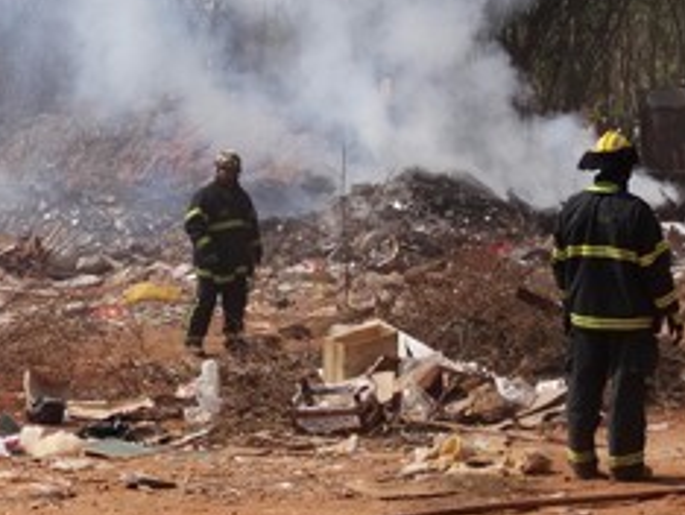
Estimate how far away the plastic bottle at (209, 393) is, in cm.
1050.0
